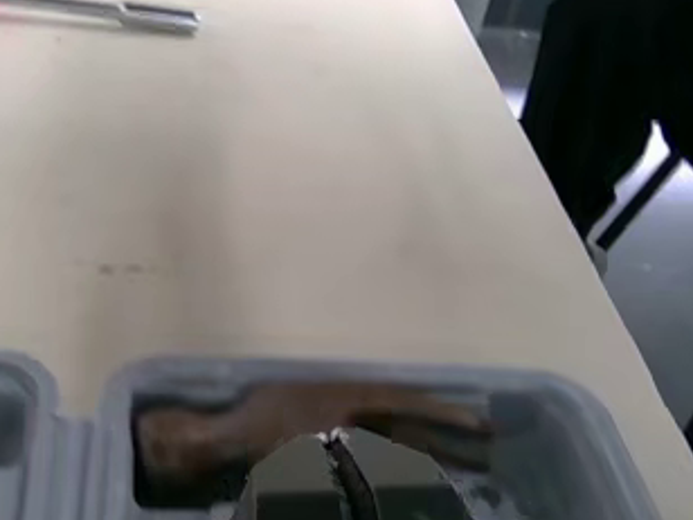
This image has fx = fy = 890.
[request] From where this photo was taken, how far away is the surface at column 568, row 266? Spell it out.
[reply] thirty centimetres
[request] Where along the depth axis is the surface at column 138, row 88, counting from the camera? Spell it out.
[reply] thirty-five centimetres
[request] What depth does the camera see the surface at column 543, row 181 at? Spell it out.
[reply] thirty-four centimetres
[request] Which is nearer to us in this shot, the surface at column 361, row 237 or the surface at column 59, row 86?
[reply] the surface at column 361, row 237
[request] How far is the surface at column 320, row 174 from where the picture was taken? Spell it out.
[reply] thirty-two centimetres
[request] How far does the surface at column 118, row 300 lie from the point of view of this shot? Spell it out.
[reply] twenty-four centimetres
